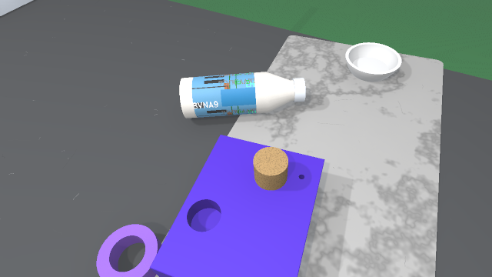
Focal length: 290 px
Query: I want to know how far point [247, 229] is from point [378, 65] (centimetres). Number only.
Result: 32
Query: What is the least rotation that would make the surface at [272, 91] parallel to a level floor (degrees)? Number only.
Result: 50
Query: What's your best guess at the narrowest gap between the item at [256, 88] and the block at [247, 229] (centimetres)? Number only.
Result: 5
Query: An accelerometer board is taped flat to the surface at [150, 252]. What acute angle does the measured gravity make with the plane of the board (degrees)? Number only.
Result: 90
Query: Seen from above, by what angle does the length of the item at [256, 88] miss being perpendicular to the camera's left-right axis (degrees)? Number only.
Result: 87
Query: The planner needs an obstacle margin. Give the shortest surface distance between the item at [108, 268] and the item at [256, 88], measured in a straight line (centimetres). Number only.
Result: 14
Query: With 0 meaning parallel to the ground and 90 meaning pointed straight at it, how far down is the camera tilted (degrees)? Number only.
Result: 50
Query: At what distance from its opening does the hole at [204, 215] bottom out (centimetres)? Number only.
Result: 2
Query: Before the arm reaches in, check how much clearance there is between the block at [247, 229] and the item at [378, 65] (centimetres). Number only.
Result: 17
